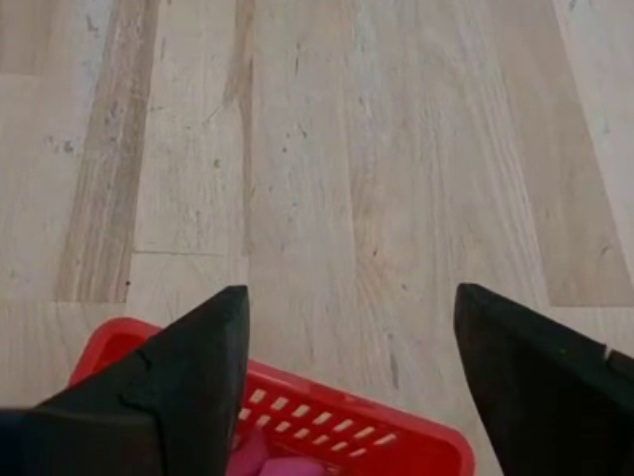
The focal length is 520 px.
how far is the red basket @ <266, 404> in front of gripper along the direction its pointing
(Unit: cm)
3.4 centimeters or so.
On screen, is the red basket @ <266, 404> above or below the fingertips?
In the picture, the red basket @ <266, 404> is below the fingertips.
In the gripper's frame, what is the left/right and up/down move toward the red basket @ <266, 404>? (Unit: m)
Shift 0.021 meters left and 0.055 meters down.
